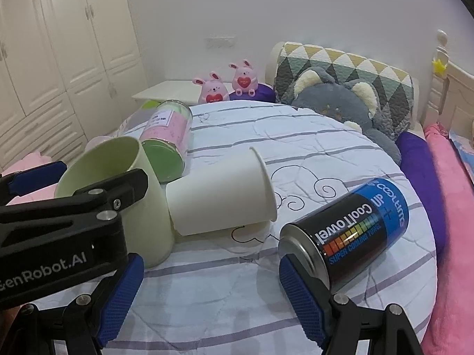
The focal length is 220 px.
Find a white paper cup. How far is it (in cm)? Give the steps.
Pixel: (230, 192)
Edges: (170, 211), (270, 182)
Size in pixels = sqrt((270 - 170)^2 + (211 - 182)^2) = 104 px
Actual size: about 8.7 cm
Distance from the camera = focal length * actual size / size in pixels = 220 * 8.7 / 104 = 18.4 cm
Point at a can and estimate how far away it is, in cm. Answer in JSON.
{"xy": [340, 238], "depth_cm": 11.8}
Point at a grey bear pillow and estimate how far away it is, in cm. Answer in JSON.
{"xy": [352, 103], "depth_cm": 61.9}
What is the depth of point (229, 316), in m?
0.150
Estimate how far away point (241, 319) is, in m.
0.147
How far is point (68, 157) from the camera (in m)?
1.574
